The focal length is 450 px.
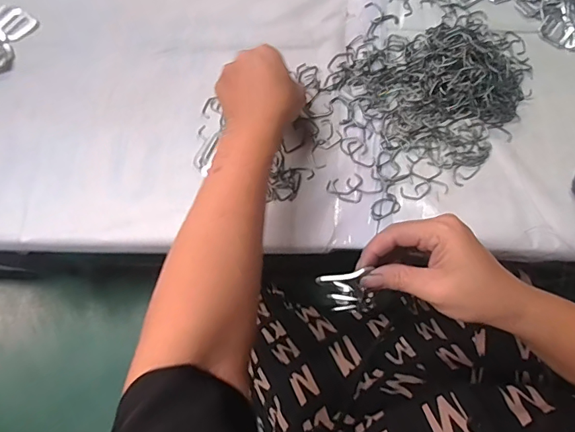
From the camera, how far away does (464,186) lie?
45.4 centimetres

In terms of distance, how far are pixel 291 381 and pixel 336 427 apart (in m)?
0.114

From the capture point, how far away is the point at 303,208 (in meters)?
0.470

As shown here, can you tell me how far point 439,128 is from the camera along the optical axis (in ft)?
1.517

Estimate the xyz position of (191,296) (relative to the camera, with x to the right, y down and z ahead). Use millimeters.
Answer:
(-61, 51, 317)

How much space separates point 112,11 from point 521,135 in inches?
20.15

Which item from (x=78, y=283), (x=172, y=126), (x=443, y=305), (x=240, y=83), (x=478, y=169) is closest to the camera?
(x=443, y=305)

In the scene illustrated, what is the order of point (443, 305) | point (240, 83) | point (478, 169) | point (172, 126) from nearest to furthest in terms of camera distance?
point (443, 305) < point (240, 83) < point (478, 169) < point (172, 126)

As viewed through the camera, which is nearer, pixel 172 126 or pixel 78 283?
pixel 172 126

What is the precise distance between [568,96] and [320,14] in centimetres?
30.6

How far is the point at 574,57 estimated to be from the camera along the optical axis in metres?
0.462

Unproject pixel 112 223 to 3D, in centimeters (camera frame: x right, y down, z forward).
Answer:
(-17.7, 0.4, 49.6)

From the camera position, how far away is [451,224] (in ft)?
1.021

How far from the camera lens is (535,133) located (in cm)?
45.2

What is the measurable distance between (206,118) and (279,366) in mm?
314

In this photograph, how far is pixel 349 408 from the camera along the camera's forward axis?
1.518 ft

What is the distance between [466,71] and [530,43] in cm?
11.3

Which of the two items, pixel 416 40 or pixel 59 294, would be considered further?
pixel 59 294

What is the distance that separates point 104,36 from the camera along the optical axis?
21.65 inches

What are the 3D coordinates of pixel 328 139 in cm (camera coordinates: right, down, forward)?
(4.7, -8.5, 48.1)

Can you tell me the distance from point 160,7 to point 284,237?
32.7cm

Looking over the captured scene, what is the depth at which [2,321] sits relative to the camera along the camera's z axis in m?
1.372

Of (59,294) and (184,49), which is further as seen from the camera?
(59,294)
